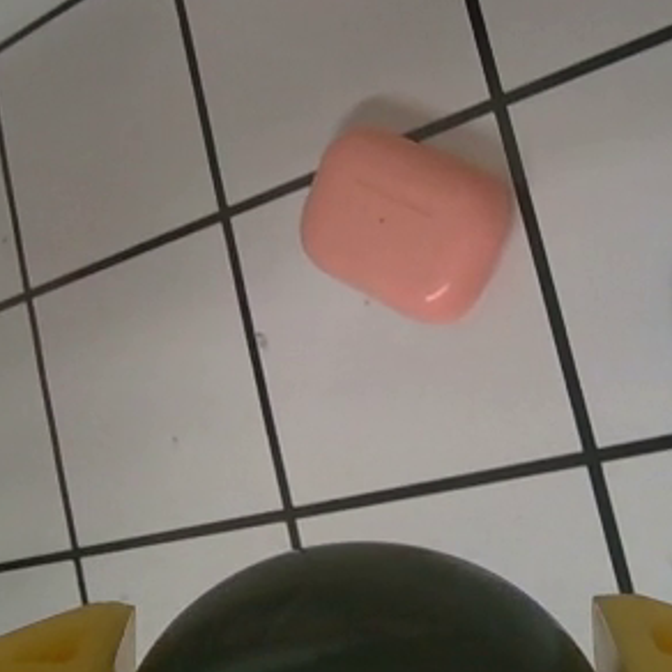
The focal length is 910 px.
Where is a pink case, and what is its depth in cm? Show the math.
Position in the image: (403, 224)
Opposite edges: (372, 298), (434, 150)
Apparent size = √((434 − 372)² + (298 − 150)²) = 160 px
True size ≈ 4.4 cm
Depth = focal length × true size / apparent size = 910 × 4.4 / 160 = 25.0 cm
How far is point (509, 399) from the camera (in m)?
0.25
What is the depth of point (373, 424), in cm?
27.3
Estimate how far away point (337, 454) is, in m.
0.28
